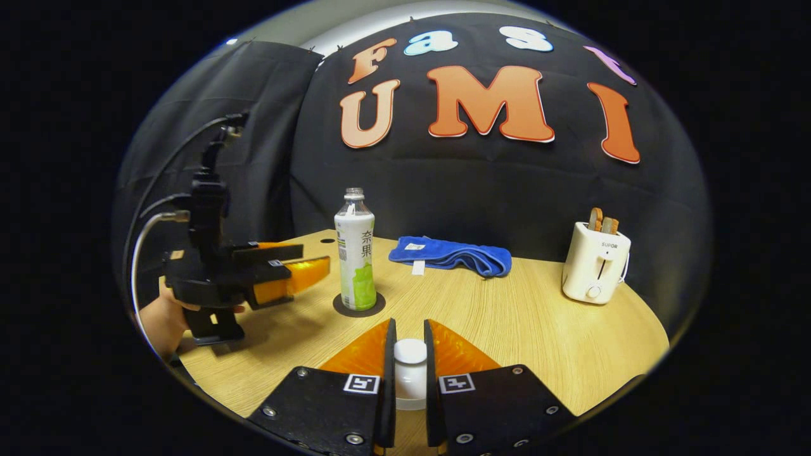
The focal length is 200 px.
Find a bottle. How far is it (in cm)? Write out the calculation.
Position in the image: (355, 259)
Endpoints: (338, 249), (371, 248)
Apparent span = √((371 - 338)² + (249 - 248)²) = 33 px
True span ≈ 4.8 cm
Depth = focal length · true span / apparent span = 200 · 4.8 / 33 = 29.1 cm
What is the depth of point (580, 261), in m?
0.264
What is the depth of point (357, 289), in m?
0.292
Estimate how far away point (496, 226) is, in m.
0.510
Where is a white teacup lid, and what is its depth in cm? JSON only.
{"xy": [410, 351], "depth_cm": 10.2}
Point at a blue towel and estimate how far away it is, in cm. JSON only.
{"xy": [453, 253], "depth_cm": 47.6}
